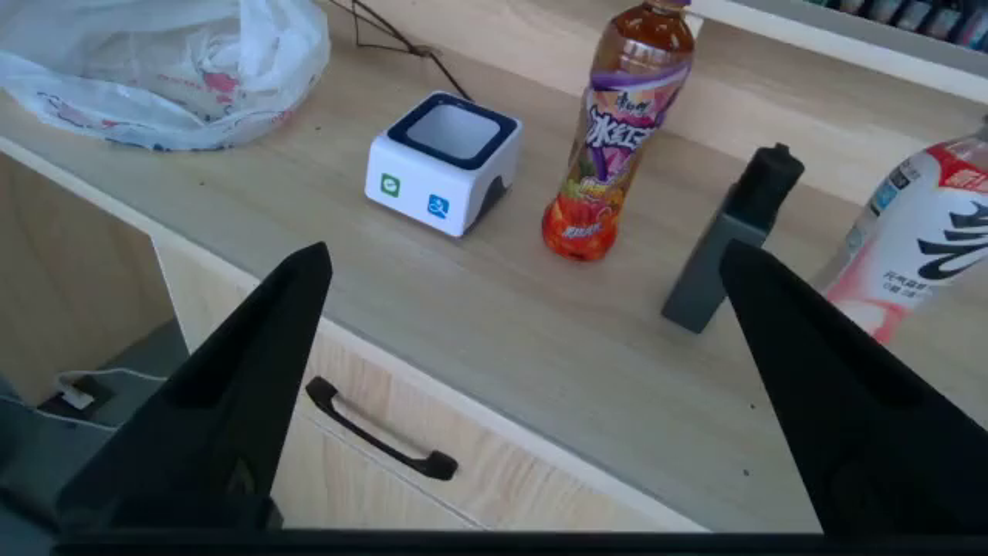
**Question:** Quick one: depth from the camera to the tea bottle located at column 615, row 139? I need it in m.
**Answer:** Approximately 0.355 metres.

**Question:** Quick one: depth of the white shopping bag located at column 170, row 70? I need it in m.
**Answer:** Approximately 0.550 metres.

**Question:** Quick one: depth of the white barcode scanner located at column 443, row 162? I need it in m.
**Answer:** Approximately 0.399 metres.

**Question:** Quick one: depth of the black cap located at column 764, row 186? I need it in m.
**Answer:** Approximately 0.323 metres.

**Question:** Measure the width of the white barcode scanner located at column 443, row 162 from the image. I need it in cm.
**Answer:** 12.3 centimetres or so.

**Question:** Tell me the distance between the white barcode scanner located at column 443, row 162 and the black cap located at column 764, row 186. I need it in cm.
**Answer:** 22.9 centimetres or so.

